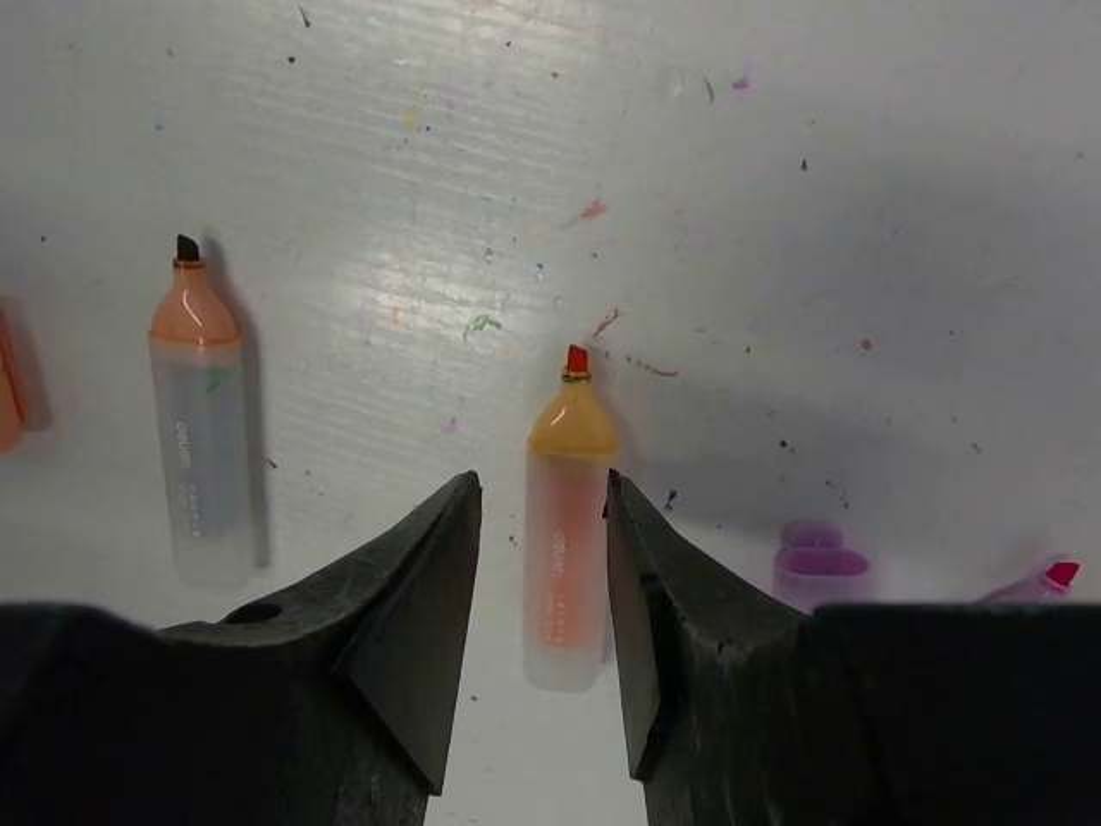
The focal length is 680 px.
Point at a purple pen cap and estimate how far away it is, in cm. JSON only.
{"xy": [816, 572], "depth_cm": 17.2}
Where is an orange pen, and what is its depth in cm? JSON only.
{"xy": [193, 331], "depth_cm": 17.1}
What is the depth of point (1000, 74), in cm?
13.9
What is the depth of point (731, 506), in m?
0.18
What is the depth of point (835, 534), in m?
0.18
